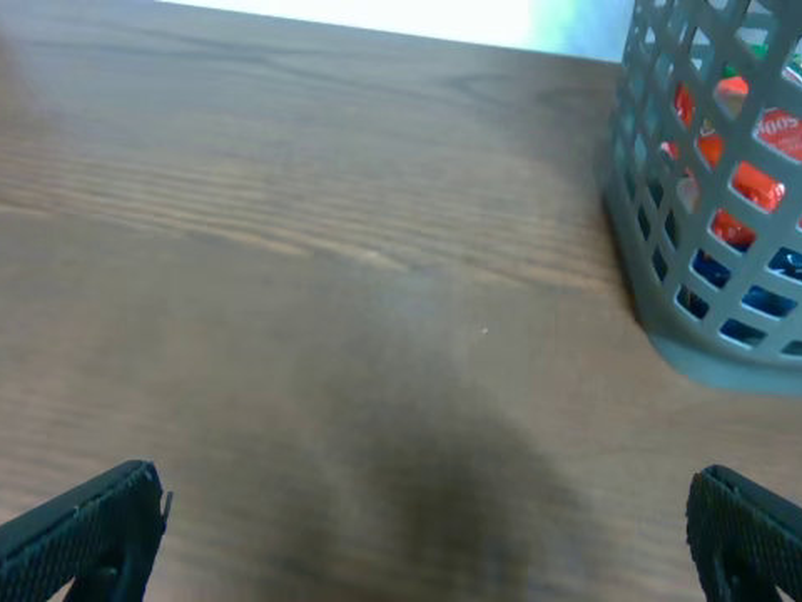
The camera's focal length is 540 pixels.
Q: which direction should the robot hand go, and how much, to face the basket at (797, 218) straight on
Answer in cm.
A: Right: 13.5 cm, up: 1.4 cm
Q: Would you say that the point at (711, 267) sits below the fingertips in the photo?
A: No
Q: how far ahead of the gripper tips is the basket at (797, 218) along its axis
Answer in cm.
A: Around 11.7 cm
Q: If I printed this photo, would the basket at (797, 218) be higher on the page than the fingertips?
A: Yes
